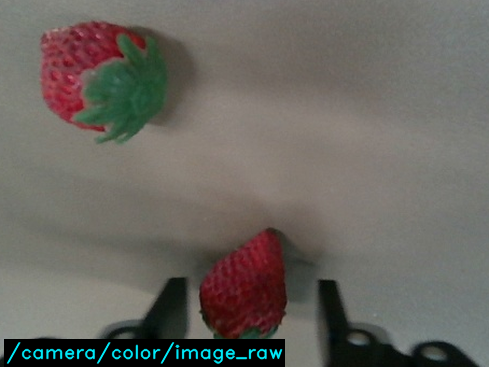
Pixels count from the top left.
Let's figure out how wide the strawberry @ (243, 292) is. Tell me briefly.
30 mm wide.
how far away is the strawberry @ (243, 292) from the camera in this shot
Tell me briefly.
Maybe 136 mm.
